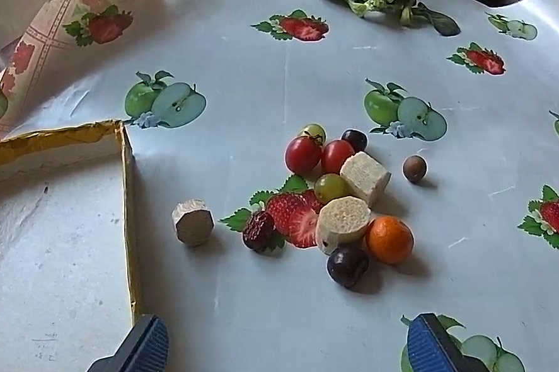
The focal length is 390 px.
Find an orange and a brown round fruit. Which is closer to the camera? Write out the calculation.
Orange: at (388, 239), depth ≈ 26.3 cm
Brown round fruit: at (416, 165), depth ≈ 32.5 cm
Comparison: 26.3 < 32.5
Answer: orange
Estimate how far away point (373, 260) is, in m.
0.283
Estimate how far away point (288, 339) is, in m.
0.244
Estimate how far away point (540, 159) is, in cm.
35.7
